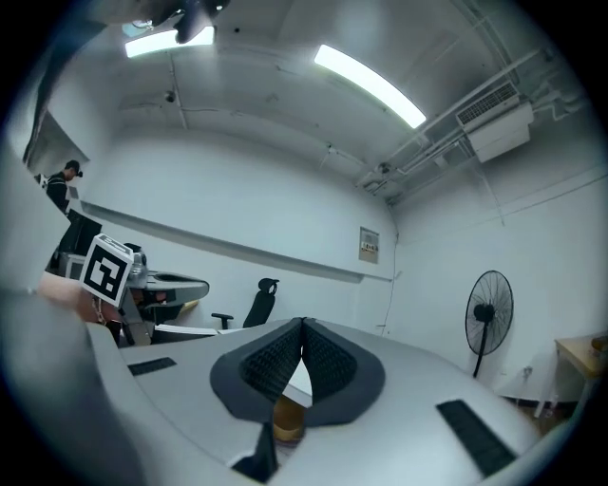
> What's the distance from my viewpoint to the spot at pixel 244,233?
5.3 feet
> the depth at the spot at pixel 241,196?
5.5 feet
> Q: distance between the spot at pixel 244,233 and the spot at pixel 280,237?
1.5 feet
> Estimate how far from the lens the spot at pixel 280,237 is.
5.9 feet
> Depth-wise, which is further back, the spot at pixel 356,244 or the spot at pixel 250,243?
the spot at pixel 356,244
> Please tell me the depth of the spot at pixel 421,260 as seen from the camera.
6.7 feet
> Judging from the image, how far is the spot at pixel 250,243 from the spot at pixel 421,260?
8.8 feet
